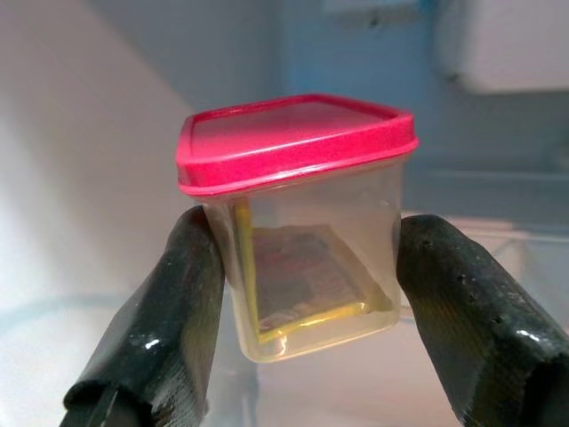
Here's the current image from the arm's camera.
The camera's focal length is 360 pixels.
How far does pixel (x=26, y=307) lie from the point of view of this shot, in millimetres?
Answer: 134 mm.
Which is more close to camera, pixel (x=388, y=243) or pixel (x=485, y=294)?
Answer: Pixel (x=485, y=294).
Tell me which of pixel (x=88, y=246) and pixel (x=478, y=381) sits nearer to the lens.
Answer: Pixel (x=478, y=381).
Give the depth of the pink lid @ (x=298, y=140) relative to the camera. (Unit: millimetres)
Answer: 76 mm.
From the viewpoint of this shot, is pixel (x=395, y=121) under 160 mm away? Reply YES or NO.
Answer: YES.
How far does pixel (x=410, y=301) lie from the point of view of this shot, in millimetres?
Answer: 91 mm.
